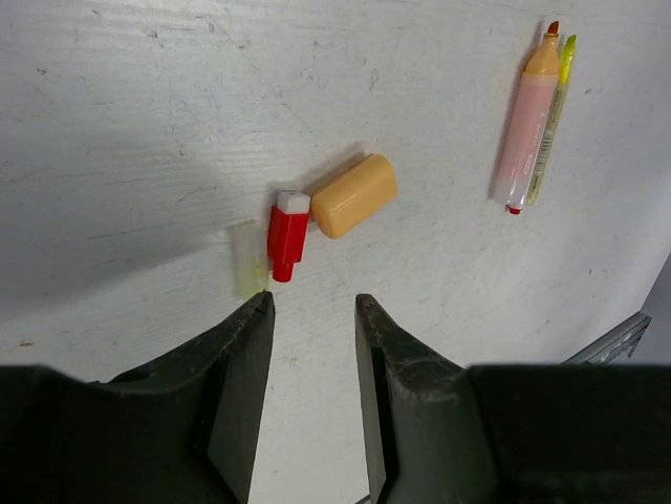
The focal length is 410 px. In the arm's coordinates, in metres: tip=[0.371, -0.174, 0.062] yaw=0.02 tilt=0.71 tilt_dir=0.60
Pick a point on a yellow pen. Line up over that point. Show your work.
Yellow pen: at (569, 47)
Spot straight below the gripper: (260, 257)
Error right in the picture ≈ 0.206 m
Error up in the picture ≈ 0.075 m
Picture right, in the arm's axes = (cos(yaw), sin(yaw)) = (cos(0.02), sin(0.02)) = (1.000, 0.020)
Picture up, in the arm's axes = (-sin(yaw), cos(yaw)) = (-0.020, 1.000)
Move = error right * picture right + error up * picture up = 0.206 * (1.000, 0.020) + 0.075 * (-0.020, 1.000) = (0.204, 0.079) m
Target = tip + move = (0.371, -0.174) + (0.204, 0.079) = (0.575, -0.095) m
Distance to move = sqrt(0.204^2 + 0.079^2) = 0.219 m
Already lined up (within 0.02 m)? 0.219 >= 0.02, so no
